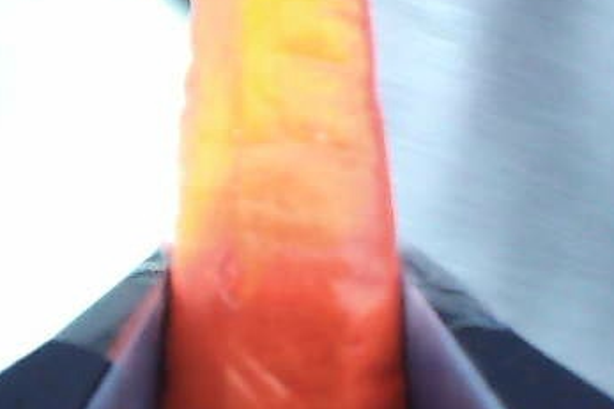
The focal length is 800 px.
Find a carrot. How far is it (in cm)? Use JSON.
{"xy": [283, 367], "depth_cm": 9.5}
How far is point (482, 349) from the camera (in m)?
0.10
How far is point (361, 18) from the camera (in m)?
0.12
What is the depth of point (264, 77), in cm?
11.1
